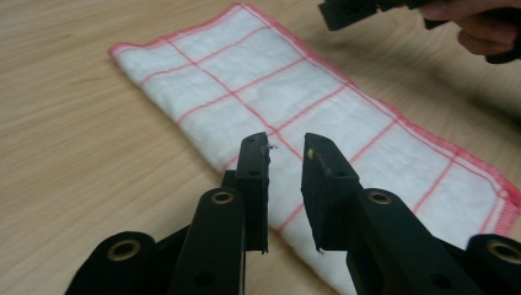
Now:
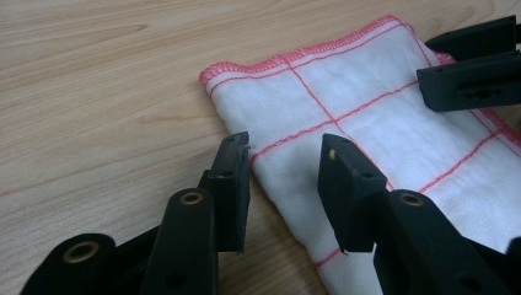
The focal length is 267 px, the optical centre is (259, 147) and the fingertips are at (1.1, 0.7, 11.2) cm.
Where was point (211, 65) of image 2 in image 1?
[114, 45]
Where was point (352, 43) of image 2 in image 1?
[212, 23]
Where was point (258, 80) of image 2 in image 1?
[152, 54]
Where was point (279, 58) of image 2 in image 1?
[162, 38]
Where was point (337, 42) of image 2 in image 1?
[202, 25]
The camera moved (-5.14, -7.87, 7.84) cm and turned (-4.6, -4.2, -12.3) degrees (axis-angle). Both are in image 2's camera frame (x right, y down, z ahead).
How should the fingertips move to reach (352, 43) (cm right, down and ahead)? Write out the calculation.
Same point in image 1: (212, 23)
Lens distortion: small
Corrected for the turn = (212, 23) rotated by (4.6, 4.2, 12.3) degrees = (261, -8)
Shift in x = 261 - 352 = -91 px
Pixels from centre = 261 - 259 = 2 px
Depth = (focal length * move right - pixels from centre * move ahead) / shift = (267 * (-5.14) - 2 * 7.84) / (-91) = (-1372.38 - 15.68) / (-91) = -1388.06 / (-91) = 15.3 cm
Right of the camera = (x - centre x) * depth / focal length = (352 - 259) * 15.3 / 267 = 5.3 cm
Down from the camera = (y - centre y) * depth / focal length = (43 - 147) * 15.3 / 267 = -6.0 cm
Offset = (right, down, depth) - fingertips = (5.3, -6.0, 15.3) - (1.1, 0.7, 11.2) = (4.2, -6.7, 4.1) cm
Would the fingertips close on that exact spot? no
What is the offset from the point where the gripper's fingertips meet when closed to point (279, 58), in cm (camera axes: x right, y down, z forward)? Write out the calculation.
Same point in image 1: (162, 38)
Lens distortion: small
Corrected for the turn = (162, 38) rotated by (4.6, 4.2, 12.3) degrees = (208, -2)
Shift in x = 208 - 279 = -71 px
Pixels from centre = 208 - 259 = -51 px
Depth = (focal length * move right - pixels from centre * move ahead) / shift = (267 * (-5.14) - (-51) * 7.84) / (-71) = (-1372.38 - (-399.84)) / (-71) = -972.54 / (-71) = 13.7 cm
Right of the camera = (x - centre x) * depth / focal length = (279 - 259) * 13.7 / 267 = 1.0 cm
Down from the camera = (y - centre y) * depth / focal length = (58 - 147) * 13.7 / 267 = -4.6 cm
Offset = (right, down, depth) - fingertips = (1.0, -4.6, 13.7) - (1.1, 0.7, 11.2) = (-0.1, -5.3, 2.5) cm
Would the fingertips close on that exact spot? no
